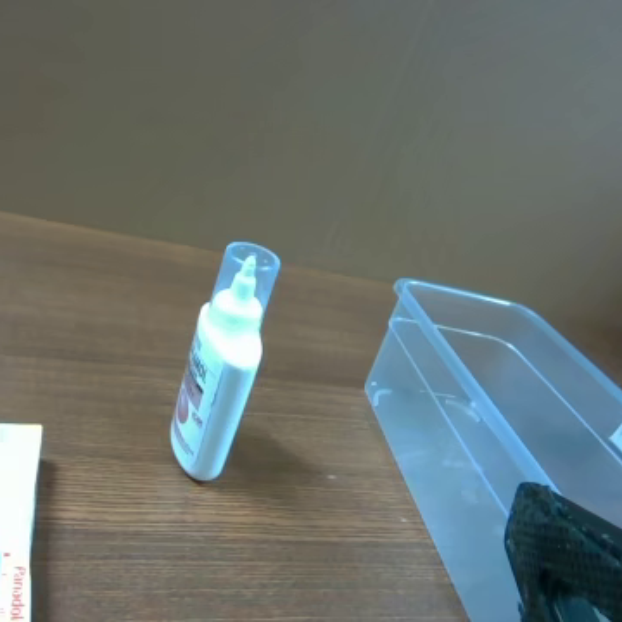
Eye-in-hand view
Would rotating the camera to the left push the container near (484, 346) further from the centre of view?
A) no
B) yes
B
Would the container near (484, 346) get closer to the centre if the camera's view shifted left?
A) no
B) yes
A
